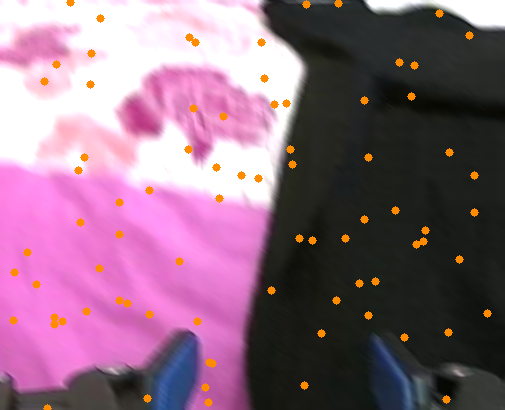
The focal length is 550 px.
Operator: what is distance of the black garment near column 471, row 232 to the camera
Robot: Approx. 24.1 cm.
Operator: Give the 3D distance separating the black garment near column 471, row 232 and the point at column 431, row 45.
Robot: Approx. 21.1 cm.
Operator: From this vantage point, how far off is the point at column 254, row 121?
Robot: Approx. 30.2 cm.
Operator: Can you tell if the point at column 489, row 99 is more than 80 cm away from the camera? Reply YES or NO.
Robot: NO.
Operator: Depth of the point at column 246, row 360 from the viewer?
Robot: Approx. 19.2 cm.
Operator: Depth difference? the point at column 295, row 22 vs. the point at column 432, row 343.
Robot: Approx. 22.5 cm.
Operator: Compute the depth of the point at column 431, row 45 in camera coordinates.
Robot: Approx. 39.7 cm.
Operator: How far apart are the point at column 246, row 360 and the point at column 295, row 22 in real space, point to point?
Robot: Approx. 30.6 cm.
